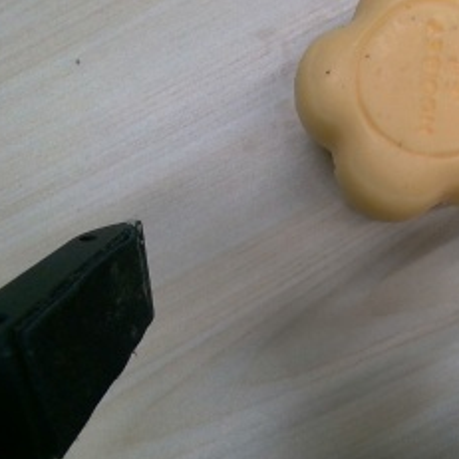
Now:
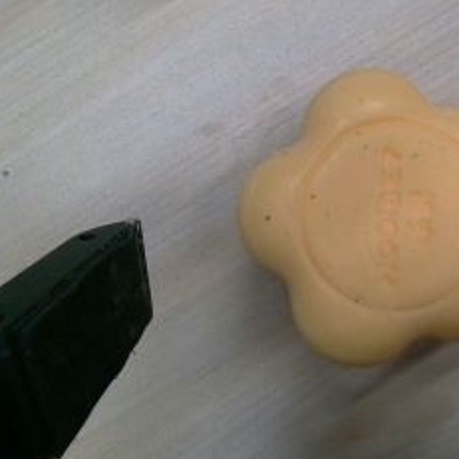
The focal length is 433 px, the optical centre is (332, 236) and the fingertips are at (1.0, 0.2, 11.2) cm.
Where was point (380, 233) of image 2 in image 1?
[422, 90]
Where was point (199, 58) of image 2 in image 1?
out of view
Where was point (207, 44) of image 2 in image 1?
out of view
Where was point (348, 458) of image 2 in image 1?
[372, 332]
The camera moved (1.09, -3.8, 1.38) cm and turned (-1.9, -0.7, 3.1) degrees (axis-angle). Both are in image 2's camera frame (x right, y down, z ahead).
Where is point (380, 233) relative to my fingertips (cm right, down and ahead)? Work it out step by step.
In image 1: (422, 90)
Lens distortion: small
With the camera's turn undone = (422, 90) rotated by (1.9, 0.7, -3.1) degrees = (420, 69)
Parallax in y = 69 − 233 = -164 px
Pixels from centre = 69 − 236 = -167 px
Depth = (focal length × move down − pixels from centre × move ahead) / parallax = (433 × (-3.8) − (-167) × 1.38) / (-164) = (-1645.4 − (-230.46)) / (-164) = -1414.94 / (-164) = 8.6 cm
Right of the camera = (x − centre x) × depth / focal length = (380 − 332) × 8.6 / 433 = 1.0 cm
Down from the camera = (y − centre y) × depth / focal length = (233 − 236) × 8.6 / 433 = -0.1 cm
From the fingertips = (right, down, depth) − fingertips = (1.0, -0.1, 8.6) − (1.0, 0.2, 11.2) = (0.0, -0.3, -2.6) cm
Would closing now pinch that exact spot? maybe
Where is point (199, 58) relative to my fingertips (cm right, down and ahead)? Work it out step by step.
In image 1: out of view, so can't triangulate
Estimated depth ≈ 12.2 cm
Right of the camera = (x − centre x) × depth / focal length = (199 − 332) × 12.2 / 433 = -3.7 cm
Down from the camera = (y − centre y) × depth / focal length = (58 − 236) × 12.2 / 433 = -5.0 cm
From the fingertips = (right, down, depth) − fingertips = (-3.7, -5.0, 12.2) − (1.0, 0.2, 11.2) = (-4.7, -5.2, 1.0) cm
Would closing now pinch that exact spot? no
